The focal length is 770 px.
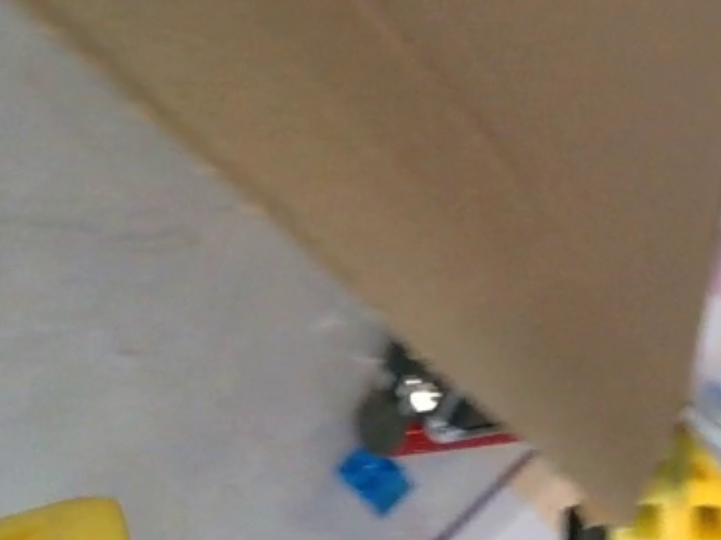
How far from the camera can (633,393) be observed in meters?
0.185

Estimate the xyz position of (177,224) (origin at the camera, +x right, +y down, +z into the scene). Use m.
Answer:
(-0.070, -0.018, 0.309)

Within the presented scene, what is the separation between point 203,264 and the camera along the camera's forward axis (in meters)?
0.329

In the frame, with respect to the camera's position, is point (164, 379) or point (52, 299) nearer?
point (52, 299)

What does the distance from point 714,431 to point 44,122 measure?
2.512ft

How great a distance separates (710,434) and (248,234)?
662 millimetres

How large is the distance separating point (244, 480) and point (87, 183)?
8.80 inches

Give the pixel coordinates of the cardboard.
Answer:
[474, 71]

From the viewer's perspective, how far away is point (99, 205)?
28.0cm

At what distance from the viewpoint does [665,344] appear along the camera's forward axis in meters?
0.191

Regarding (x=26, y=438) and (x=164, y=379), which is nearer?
(x=26, y=438)

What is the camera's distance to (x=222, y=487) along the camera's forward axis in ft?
1.409

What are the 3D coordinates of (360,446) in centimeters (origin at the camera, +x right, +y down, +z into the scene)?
(0.1, 11.5, 50.8)

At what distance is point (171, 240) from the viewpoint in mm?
310

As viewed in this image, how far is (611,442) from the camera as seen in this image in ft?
0.601

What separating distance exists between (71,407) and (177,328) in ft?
0.168

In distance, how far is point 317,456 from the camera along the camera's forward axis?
0.479 m

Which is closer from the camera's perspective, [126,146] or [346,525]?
[126,146]
